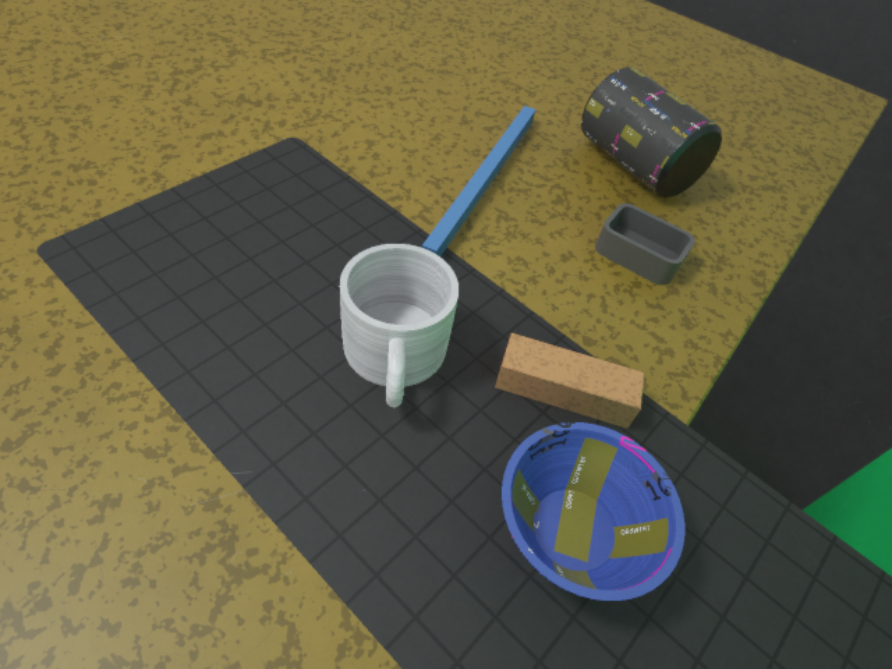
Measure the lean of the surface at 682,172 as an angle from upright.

0 deg

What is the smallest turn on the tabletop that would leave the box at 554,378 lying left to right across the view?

17 deg

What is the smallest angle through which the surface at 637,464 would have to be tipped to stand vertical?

23 deg

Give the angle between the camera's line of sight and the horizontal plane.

51 deg

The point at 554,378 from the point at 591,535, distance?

0.097 m

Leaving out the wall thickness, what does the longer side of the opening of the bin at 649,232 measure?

0.060 m

